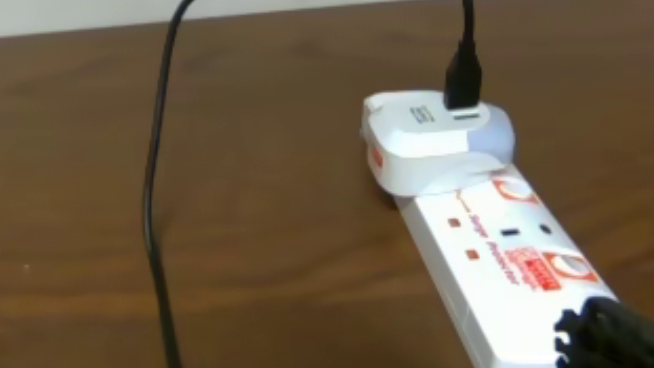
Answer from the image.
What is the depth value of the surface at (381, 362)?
0.301 m

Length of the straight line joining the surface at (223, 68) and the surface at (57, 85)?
0.130 m

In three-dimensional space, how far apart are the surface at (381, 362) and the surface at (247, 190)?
0.136 m

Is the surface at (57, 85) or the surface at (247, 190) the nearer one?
the surface at (247, 190)

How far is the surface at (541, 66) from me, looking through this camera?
0.514 m

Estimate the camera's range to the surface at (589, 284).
0.308 m

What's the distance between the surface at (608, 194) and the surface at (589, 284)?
0.105 m

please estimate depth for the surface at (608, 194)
0.397 m

